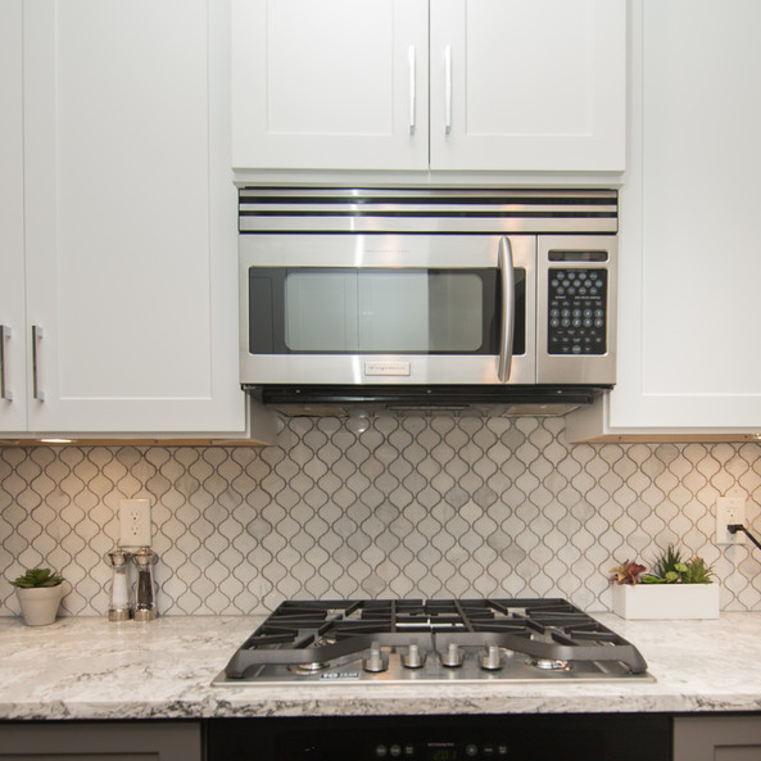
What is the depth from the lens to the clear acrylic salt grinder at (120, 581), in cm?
171.1
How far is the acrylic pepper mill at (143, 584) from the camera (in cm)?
171.5
